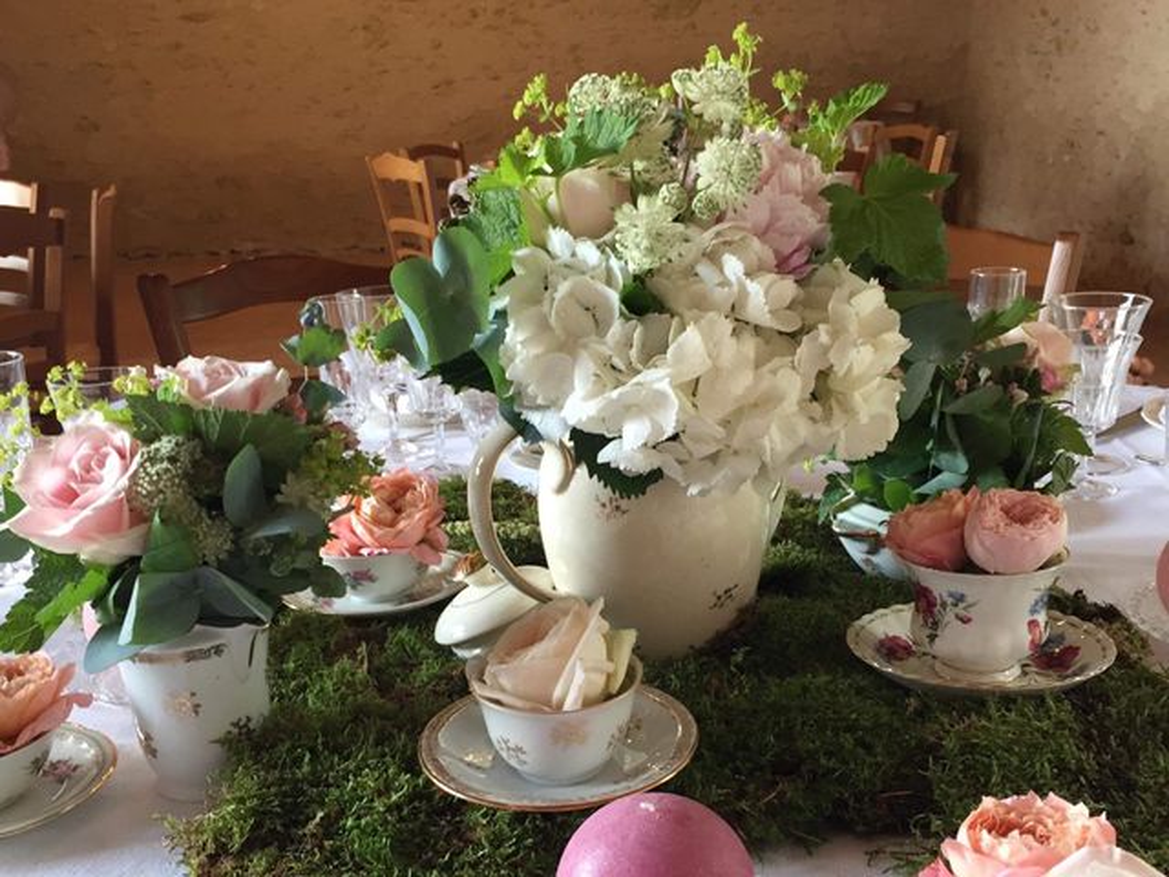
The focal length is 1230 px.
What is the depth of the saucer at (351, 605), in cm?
106.7
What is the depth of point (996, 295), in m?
1.562
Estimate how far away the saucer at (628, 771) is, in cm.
78.1
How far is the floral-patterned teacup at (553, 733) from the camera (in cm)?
75.4
